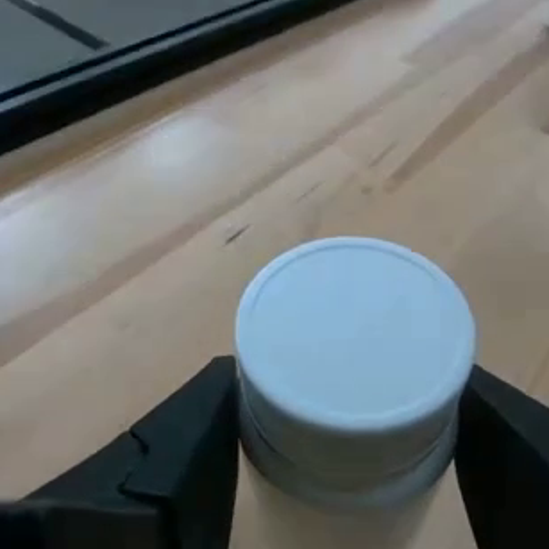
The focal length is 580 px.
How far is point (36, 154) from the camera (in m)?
0.265
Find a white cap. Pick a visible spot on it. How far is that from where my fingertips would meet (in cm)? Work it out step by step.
Where the fingertips would meet: pixel (354, 394), depth ≈ 11.0 cm
White cap: pixel (354, 335), depth ≈ 8.6 cm
Forward = object depth - fingertip depth = 8.6 - 11.0 = -2.4 cm
Right of the fingertips ≈ -0.2 cm
Down from the fingertips ≈ -1.3 cm
Distance = sqrt(forward^2 + right^2 + down^2) = sqrt((-2.4)^2 + (-0.2)^2 + (-1.3)^2) = 2.7 cm
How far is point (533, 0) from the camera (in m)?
0.488
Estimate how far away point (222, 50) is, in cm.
34.6
